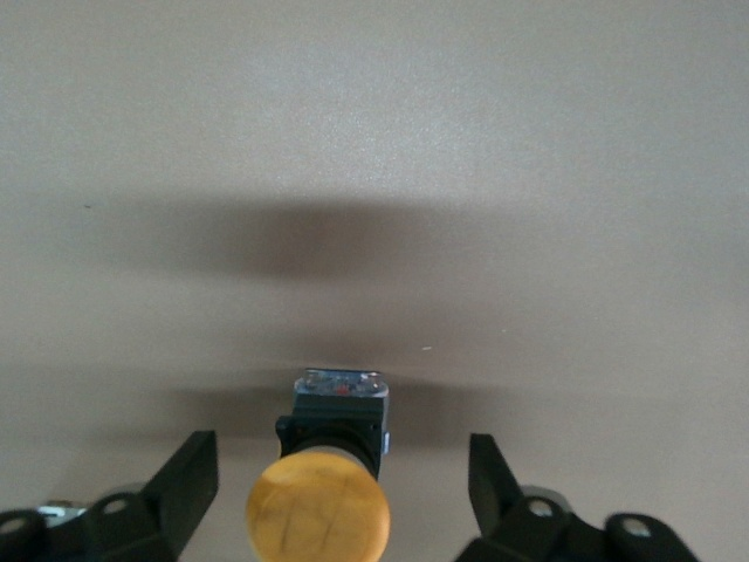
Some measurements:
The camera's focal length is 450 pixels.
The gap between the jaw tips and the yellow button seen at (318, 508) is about 0.05 metres.
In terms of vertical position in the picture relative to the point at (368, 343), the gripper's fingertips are further down.
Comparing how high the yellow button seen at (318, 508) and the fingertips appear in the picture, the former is lower.
